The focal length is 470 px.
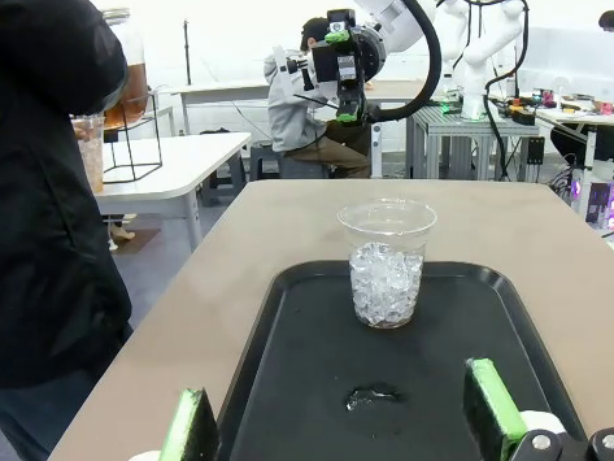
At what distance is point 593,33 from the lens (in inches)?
75.60

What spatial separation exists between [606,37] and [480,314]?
220.3 centimetres

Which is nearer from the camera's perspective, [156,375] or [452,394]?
[452,394]

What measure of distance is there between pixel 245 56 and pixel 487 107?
2.16 meters

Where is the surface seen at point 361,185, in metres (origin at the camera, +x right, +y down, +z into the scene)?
(0.101, -0.085, 0.869)

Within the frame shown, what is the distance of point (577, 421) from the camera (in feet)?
0.94

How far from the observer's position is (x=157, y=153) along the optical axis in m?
1.12

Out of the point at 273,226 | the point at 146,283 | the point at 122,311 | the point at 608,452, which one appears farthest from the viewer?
the point at 146,283

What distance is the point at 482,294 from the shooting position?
0.49 metres

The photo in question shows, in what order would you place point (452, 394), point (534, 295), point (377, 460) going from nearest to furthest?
point (377, 460)
point (452, 394)
point (534, 295)

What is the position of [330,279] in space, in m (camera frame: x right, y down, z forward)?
(0.027, 0.057, 0.540)

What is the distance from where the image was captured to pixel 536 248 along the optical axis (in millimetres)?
595

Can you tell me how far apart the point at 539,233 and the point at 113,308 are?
1.941 feet

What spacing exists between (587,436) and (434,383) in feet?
0.44

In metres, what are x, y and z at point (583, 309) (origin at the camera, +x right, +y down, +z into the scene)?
(0.302, 0.086, 0.448)

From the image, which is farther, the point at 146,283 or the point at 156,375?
the point at 146,283

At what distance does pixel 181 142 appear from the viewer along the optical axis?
4.278 feet

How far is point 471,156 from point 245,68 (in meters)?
2.03

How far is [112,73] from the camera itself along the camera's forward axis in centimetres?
45.8

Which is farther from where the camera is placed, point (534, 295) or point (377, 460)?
point (534, 295)

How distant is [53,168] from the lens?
43.8 centimetres

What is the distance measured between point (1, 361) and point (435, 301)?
0.47m

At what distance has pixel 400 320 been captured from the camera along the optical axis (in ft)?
1.43
